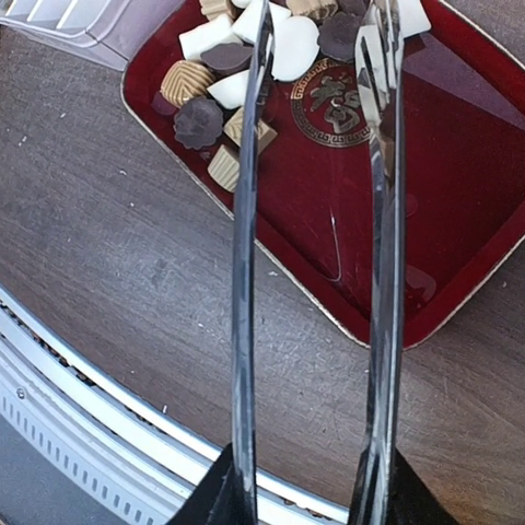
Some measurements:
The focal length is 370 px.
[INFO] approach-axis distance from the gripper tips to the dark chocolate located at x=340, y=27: 14.1 cm.
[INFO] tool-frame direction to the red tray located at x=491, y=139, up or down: Up.
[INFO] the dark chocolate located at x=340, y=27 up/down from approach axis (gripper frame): 13.1 cm up.
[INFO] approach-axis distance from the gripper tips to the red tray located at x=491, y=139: 12.7 cm.
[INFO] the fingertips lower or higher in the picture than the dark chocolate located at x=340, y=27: Lower.
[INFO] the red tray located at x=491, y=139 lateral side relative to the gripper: Right.
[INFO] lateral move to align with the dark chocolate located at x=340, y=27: 1.7 cm right.
